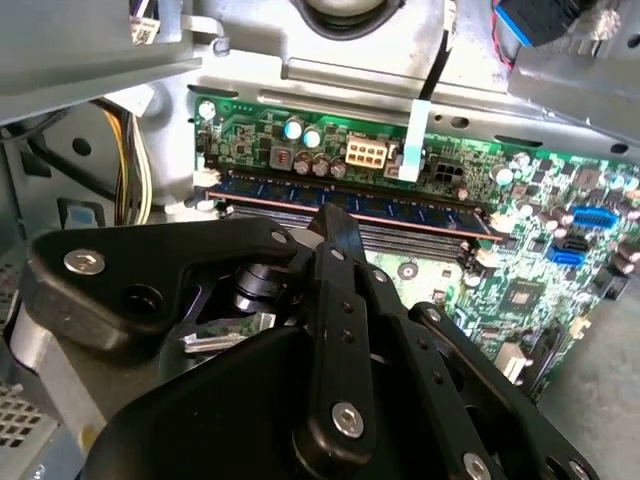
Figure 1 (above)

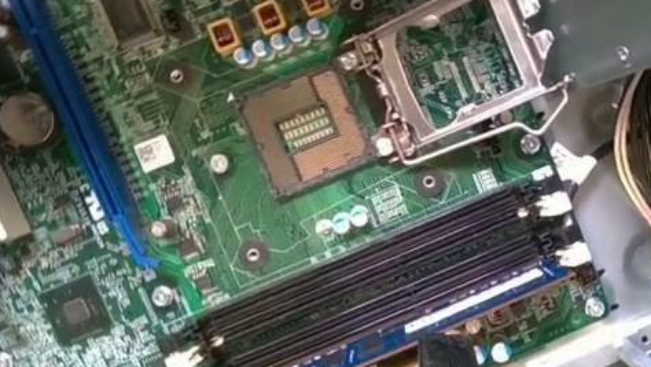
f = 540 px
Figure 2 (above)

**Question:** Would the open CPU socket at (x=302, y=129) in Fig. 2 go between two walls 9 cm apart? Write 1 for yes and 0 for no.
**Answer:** 1

